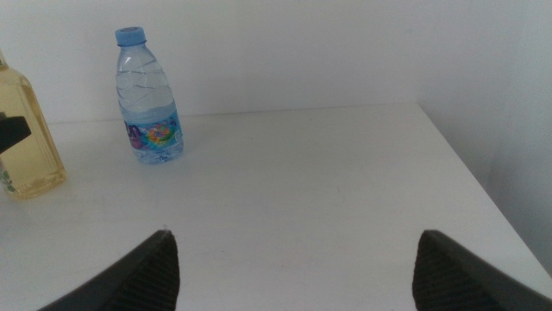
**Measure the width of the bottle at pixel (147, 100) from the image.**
6.5 cm

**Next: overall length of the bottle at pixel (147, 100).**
16.9 cm

